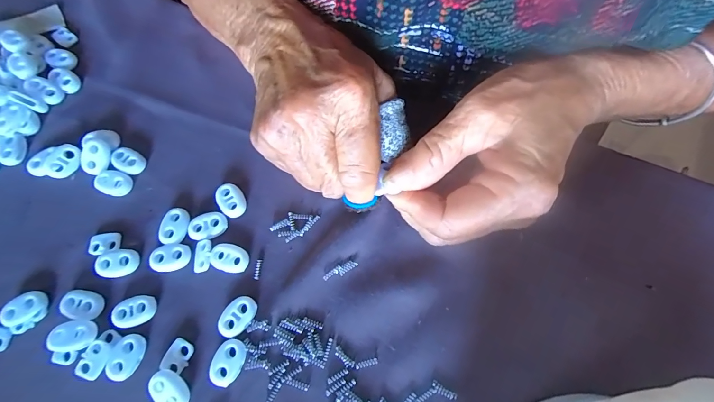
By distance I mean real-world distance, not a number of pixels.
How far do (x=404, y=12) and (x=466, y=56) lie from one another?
42 millimetres

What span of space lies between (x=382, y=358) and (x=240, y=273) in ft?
0.302

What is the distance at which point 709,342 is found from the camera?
0.181 m

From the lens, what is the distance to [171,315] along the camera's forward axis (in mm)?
191

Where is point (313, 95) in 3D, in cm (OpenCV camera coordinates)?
(-2.0, -4.8, 15.7)

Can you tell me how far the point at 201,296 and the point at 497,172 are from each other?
17.1 centimetres

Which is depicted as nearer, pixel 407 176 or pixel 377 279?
pixel 407 176

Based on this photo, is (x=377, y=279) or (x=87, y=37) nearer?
(x=377, y=279)

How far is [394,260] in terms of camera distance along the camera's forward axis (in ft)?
0.646

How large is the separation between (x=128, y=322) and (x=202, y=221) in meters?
0.065

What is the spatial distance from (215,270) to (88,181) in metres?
0.107

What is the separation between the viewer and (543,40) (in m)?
0.165

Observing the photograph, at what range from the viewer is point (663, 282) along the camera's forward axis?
0.192m

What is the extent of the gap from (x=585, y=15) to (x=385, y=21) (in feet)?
0.303

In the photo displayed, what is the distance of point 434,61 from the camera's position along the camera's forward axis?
8.07 inches

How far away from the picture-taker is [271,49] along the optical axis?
0.189m

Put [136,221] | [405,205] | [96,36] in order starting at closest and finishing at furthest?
1. [405,205]
2. [136,221]
3. [96,36]

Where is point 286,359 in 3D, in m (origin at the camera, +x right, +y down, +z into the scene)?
(-0.037, 0.084, 0.181)

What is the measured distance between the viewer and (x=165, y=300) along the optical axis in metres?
0.194

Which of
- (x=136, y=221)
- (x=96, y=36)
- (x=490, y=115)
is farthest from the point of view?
(x=96, y=36)

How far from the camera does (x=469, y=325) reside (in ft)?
0.606

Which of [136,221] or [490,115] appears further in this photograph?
[136,221]

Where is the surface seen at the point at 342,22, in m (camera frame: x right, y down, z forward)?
(-0.009, -0.103, 0.199)
